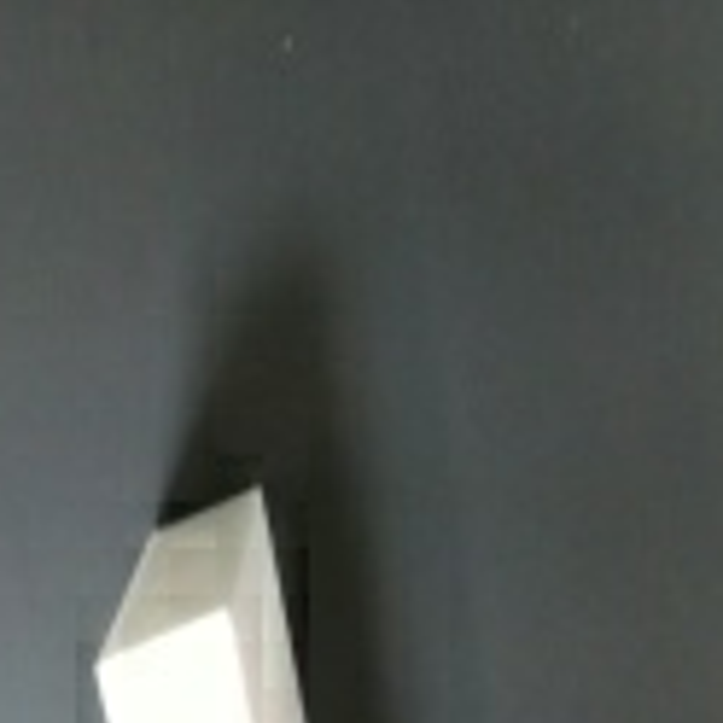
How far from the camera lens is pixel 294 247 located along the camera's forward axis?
15.8 cm

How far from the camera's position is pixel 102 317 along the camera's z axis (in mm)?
161

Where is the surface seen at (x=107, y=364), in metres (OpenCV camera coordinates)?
(-0.044, 0.000, 0.163)

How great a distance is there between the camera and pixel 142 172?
0.157 m

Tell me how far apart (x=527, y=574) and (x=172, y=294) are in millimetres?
68

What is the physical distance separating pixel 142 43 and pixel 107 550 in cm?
5.1

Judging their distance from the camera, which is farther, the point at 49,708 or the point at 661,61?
the point at 49,708

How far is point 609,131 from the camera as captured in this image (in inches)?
5.99

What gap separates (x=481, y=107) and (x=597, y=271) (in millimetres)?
25

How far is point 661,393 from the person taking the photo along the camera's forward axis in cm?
15.8

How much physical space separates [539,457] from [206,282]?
6.0cm

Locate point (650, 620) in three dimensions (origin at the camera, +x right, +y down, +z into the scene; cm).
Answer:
(5.2, 2.6, 16.4)

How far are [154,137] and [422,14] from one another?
0.046m

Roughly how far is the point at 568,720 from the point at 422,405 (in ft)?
0.143

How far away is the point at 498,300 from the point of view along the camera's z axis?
157mm

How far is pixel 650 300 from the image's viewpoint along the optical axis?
0.156 meters

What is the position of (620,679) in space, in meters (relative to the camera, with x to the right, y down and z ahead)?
(0.048, 0.033, 0.166)

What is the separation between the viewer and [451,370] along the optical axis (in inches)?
6.27

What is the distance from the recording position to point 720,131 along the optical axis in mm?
151
